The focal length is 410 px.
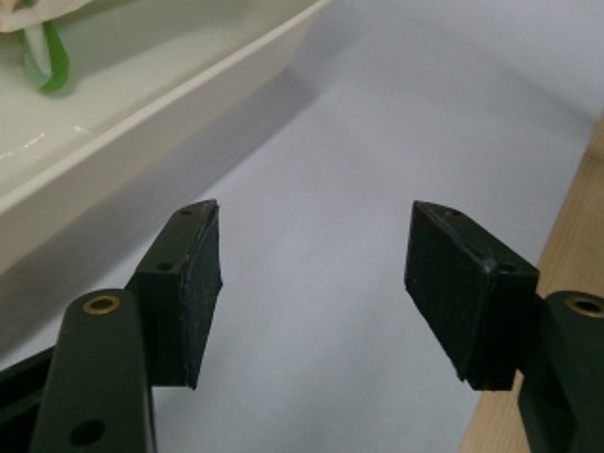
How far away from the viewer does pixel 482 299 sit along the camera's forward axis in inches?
2.92

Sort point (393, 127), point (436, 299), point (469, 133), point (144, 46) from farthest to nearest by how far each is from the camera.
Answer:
point (469, 133) → point (393, 127) → point (144, 46) → point (436, 299)

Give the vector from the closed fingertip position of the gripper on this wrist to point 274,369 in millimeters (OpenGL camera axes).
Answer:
(-12, -50, -38)

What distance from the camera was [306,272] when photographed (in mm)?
171

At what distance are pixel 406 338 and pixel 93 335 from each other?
143 mm

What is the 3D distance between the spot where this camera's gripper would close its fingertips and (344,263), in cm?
7.1

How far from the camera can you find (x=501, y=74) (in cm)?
28.3

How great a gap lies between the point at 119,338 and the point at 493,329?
64 millimetres

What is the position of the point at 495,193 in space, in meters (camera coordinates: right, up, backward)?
(0.107, 0.018, -0.234)

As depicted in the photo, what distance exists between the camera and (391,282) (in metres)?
0.18

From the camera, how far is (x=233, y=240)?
16.4cm

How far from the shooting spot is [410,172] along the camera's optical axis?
216mm

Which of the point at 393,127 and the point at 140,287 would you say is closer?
the point at 140,287

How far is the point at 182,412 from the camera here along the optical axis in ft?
0.43

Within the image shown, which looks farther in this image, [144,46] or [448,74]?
[448,74]

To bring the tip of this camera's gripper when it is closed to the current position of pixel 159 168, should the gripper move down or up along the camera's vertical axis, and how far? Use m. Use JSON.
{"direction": "up", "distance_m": 0.026}

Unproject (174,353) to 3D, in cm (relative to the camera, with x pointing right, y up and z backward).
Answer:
(-2.3, -2.3, -7.3)

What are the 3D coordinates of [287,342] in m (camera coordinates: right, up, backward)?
(-0.006, -0.044, -0.156)

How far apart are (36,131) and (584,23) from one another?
1.368 feet

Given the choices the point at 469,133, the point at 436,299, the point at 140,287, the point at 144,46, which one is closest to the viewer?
the point at 140,287

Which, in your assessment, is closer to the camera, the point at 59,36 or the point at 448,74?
the point at 59,36

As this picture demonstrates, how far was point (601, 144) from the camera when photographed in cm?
32.2

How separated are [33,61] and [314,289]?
0.14 meters

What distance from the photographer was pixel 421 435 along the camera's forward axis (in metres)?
0.16

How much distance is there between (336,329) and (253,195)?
0.215 feet

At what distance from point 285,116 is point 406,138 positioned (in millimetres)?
69

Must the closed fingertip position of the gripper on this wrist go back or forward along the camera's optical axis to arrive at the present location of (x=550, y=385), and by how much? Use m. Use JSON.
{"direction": "back", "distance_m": 0.043}
